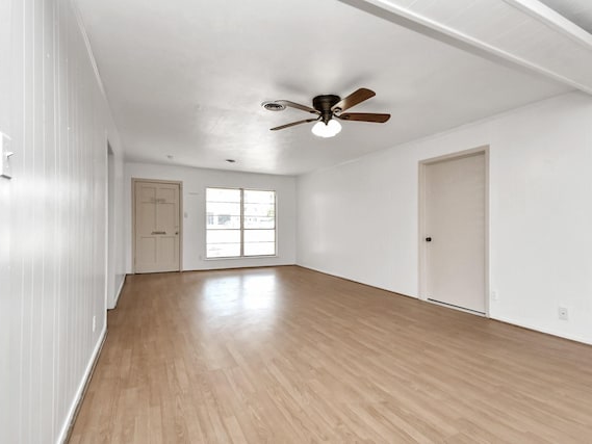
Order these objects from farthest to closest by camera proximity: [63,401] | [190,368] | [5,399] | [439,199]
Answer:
[439,199] → [190,368] → [63,401] → [5,399]

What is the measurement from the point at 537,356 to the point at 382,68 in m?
2.85

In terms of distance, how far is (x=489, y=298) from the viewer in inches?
153

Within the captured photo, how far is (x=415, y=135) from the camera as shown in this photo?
4607 mm

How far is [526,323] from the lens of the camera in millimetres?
3506

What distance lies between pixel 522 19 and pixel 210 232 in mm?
6859

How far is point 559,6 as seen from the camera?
193cm

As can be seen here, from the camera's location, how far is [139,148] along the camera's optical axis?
212 inches

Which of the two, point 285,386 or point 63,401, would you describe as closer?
point 63,401

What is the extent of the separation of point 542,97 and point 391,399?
336 centimetres

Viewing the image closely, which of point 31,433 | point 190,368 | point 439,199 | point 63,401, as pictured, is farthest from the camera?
point 439,199

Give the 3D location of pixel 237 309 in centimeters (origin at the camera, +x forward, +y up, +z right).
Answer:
(418, -117, -78)

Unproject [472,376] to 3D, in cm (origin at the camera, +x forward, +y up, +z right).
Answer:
(240, -119, 135)

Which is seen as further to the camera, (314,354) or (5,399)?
(314,354)

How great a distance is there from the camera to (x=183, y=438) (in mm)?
1693

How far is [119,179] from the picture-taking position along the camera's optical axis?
4908 mm

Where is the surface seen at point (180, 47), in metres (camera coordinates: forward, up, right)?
(2.30, 1.29, -0.85)

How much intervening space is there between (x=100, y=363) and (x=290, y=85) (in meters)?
2.92

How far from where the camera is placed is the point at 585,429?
5.92 feet

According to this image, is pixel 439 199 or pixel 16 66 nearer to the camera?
pixel 16 66

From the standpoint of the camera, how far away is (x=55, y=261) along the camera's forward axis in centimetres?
147

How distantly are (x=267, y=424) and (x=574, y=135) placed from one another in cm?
383

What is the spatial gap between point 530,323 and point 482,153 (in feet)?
6.86
